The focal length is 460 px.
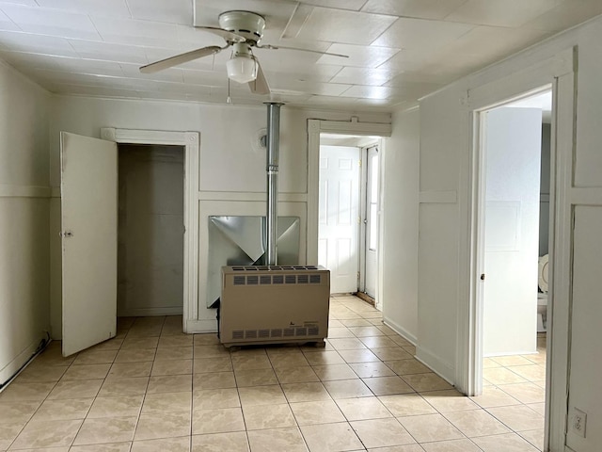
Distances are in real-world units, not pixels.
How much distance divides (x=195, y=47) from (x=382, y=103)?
2039mm

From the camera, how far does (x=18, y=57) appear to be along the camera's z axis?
3.02m

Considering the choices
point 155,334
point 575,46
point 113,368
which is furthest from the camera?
point 155,334

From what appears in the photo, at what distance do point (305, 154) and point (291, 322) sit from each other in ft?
5.46

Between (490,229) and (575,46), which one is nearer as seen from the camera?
(575,46)

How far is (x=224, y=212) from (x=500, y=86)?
2.66 meters

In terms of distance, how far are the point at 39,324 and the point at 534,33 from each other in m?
4.15

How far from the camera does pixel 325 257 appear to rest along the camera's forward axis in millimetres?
6180

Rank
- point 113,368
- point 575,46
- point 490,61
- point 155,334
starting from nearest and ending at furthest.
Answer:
point 575,46
point 490,61
point 113,368
point 155,334

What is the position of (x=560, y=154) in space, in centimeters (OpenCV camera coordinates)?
(131, -36, 234)

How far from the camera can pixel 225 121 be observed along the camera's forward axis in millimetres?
4418

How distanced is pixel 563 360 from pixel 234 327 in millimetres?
2479

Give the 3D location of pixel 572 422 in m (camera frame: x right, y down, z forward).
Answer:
(1.35, 0.97, 2.29)

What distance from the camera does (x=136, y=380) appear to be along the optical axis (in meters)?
3.30

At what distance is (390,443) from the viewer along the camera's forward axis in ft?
8.20

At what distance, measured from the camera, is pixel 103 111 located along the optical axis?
4.20 metres

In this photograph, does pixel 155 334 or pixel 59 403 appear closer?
pixel 59 403

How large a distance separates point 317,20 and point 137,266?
3680 mm

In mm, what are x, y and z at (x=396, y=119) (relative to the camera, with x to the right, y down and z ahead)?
(961, -1075, 4648)

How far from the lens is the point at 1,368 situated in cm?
311

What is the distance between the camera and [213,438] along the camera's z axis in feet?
8.25

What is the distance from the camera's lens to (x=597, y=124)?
7.00ft

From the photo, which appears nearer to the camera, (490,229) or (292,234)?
(490,229)
